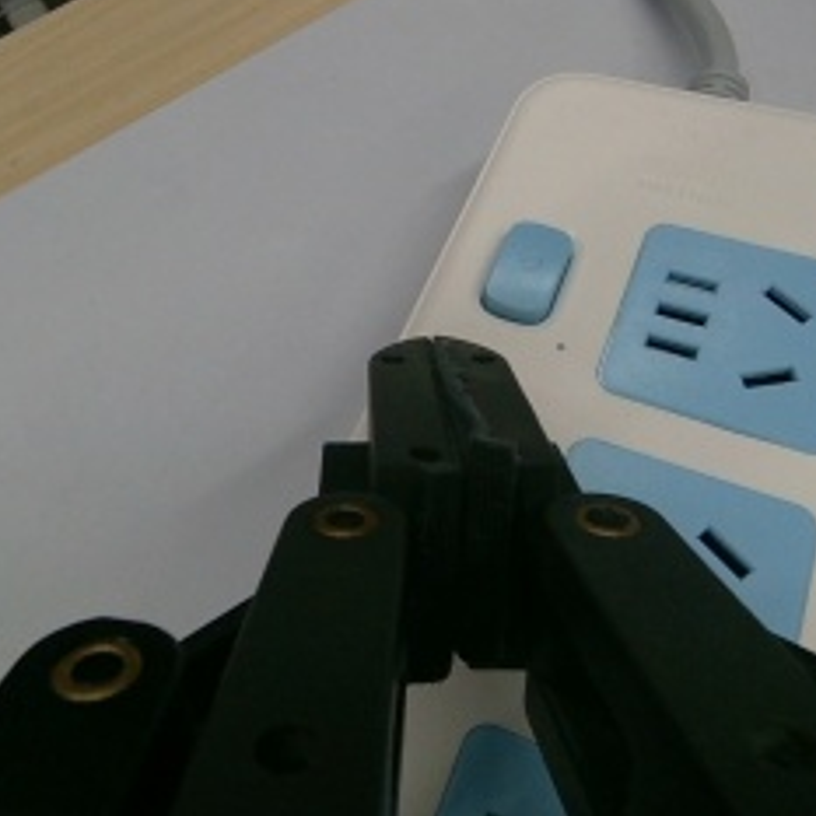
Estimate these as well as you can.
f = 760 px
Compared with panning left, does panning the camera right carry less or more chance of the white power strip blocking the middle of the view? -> more
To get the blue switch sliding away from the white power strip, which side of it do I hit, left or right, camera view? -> right
